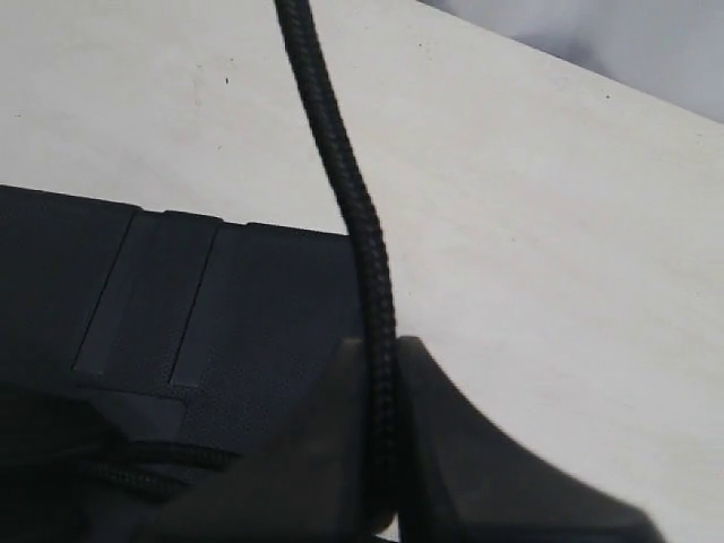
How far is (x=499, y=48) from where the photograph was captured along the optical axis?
42.5cm

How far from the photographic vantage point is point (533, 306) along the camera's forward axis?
0.317 m

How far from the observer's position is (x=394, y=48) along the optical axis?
41.7 centimetres

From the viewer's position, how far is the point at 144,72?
1.268 feet

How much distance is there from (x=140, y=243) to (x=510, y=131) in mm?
254

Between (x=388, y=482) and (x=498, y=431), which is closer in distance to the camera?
(x=498, y=431)

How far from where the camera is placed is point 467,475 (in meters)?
0.064

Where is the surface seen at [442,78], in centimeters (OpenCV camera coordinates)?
(6.0, -12.4, 40.5)

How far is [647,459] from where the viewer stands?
0.278 m

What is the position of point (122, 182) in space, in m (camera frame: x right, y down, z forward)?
(-0.144, -0.041, 0.341)

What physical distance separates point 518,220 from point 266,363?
19.6 centimetres

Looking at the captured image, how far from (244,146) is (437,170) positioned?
0.411 feet

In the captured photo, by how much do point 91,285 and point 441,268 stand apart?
0.184m

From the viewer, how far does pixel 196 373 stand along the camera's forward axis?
0.217 metres

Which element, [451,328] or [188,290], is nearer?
[188,290]

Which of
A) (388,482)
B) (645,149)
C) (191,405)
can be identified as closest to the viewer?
(388,482)

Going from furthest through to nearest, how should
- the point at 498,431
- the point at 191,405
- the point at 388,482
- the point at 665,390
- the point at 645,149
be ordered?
the point at 645,149 → the point at 665,390 → the point at 191,405 → the point at 388,482 → the point at 498,431

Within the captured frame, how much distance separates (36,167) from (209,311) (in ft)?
0.629

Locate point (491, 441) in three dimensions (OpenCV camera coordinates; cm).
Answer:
(1.7, 2.5, 7.4)

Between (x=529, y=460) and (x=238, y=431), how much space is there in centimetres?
15.9

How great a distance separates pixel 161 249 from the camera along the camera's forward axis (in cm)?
24.4

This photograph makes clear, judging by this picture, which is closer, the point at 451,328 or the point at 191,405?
the point at 191,405

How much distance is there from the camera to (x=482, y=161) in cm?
36.9
